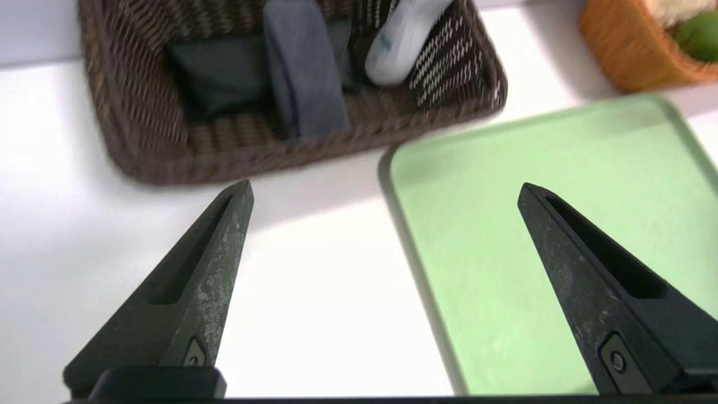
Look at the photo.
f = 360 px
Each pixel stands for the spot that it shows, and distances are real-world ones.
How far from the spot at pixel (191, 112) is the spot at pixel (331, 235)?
approx. 176 millimeters
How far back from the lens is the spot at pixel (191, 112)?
approx. 339 millimeters
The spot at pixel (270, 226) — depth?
approx. 327 millimeters
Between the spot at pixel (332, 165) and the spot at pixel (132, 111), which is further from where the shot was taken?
the spot at pixel (332, 165)
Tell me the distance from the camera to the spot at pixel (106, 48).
approx. 244 millimeters
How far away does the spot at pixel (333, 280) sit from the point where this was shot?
approx. 318 millimeters
